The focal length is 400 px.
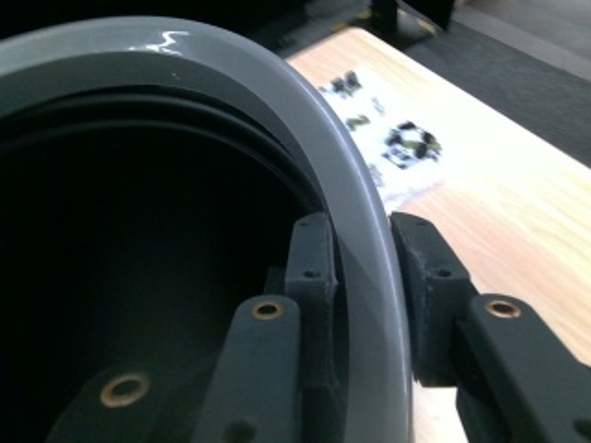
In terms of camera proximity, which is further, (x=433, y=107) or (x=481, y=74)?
(x=481, y=74)

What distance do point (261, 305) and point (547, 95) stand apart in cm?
168.8

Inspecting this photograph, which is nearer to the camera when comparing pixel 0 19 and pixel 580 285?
pixel 580 285

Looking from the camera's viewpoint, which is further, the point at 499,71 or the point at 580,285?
the point at 499,71

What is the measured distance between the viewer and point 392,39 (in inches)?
68.08

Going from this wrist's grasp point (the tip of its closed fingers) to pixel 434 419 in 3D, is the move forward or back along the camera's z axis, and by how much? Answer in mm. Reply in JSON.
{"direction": "forward", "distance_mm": 212}

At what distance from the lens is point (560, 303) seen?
0.36 meters

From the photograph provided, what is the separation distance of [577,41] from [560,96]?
363mm

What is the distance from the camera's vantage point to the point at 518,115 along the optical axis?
1.37 meters

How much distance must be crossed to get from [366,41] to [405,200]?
323mm

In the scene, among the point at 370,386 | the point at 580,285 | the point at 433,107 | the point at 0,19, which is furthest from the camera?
the point at 0,19

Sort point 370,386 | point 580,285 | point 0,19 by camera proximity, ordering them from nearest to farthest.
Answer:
point 370,386 < point 580,285 < point 0,19

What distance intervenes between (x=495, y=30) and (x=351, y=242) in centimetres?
196.6

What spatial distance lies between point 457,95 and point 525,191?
0.585ft

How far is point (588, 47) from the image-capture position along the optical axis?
1.50 metres

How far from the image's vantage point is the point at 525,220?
410mm

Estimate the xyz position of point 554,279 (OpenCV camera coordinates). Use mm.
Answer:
(251, 56, 369)

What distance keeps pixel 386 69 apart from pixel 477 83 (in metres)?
1.11

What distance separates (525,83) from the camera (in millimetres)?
1447

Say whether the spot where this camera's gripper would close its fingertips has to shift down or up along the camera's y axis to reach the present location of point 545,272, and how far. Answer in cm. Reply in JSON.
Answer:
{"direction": "down", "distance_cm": 4.4}

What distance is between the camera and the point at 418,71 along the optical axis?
22.63 inches

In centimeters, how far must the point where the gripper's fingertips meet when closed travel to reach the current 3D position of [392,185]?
37.0

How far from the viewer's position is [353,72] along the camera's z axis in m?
0.60

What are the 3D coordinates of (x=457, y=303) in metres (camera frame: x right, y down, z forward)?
(0.030, 0.015, 0.073)

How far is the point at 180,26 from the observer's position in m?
0.17

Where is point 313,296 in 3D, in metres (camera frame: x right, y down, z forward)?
(0.003, 0.014, 0.075)

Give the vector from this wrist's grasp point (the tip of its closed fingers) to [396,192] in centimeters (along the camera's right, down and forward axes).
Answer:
(10.0, -3.9, 34.7)
